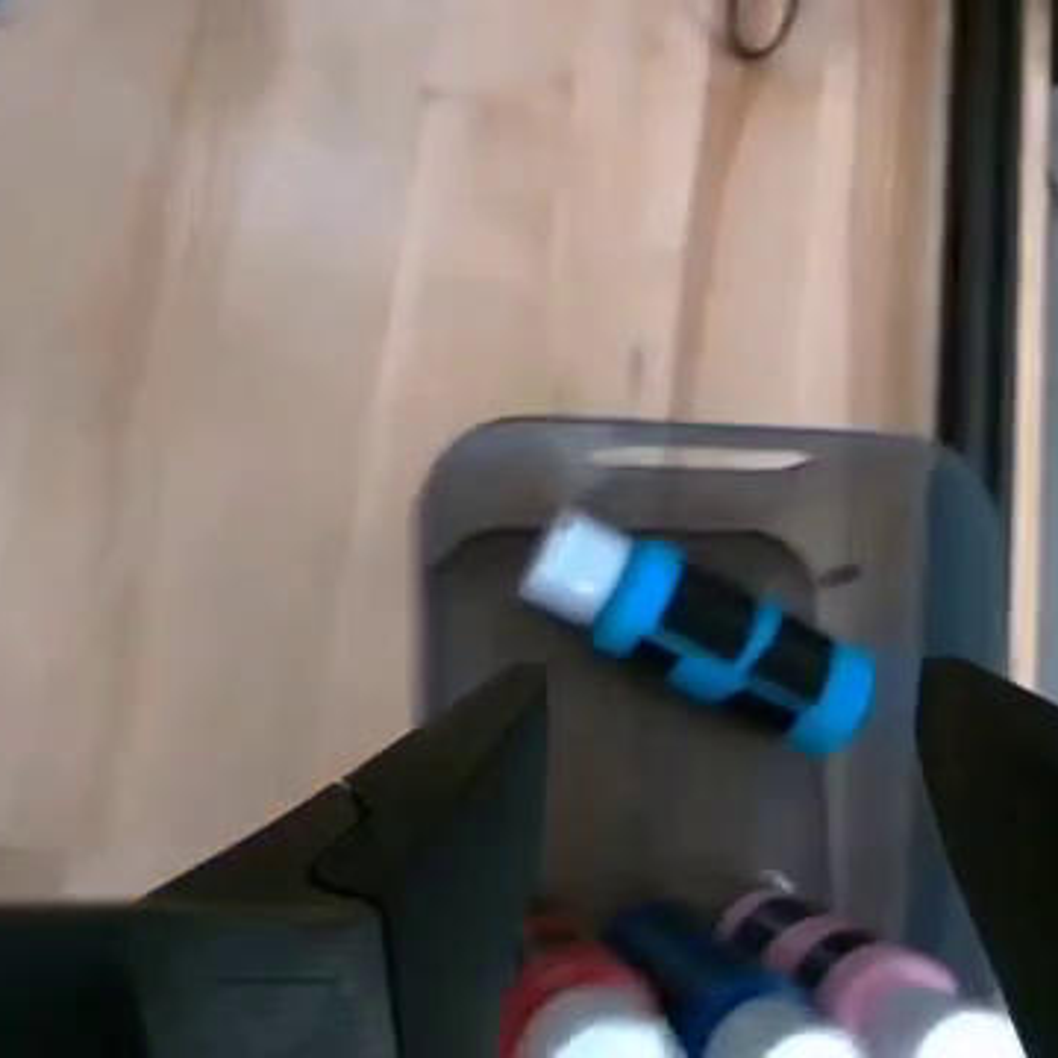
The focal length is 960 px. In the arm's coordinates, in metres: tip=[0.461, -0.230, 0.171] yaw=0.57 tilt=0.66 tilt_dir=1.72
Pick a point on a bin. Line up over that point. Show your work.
Bin: at (583, 780)
Where the gripper would land: (513, 731)
Offset right in the image ≈ 0.021 m
Offset up in the image ≈ -0.013 m
Image right, in the arm's axes = (cos(yaw), sin(yaw)) = (cos(0.57), sin(0.57)) = (0.842, 0.540)
Image up, in the arm's axes = (-sin(yaw), cos(yaw)) = (-0.540, 0.842)
Move = offset right × image right + offset up × image up = 0.021 × (0.842, 0.540) + (-0.013) × (-0.540, 0.842) = (0.025, 0.000) m
Target = tip + move = (0.461, -0.230) + (0.025, 0.000) = (0.486, -0.230) m
Length of the move = √(0.025² + 0.000²) = 0.025 m
Already lined up (within 0.02 m)? 0.025 ≥ 0.02, so no
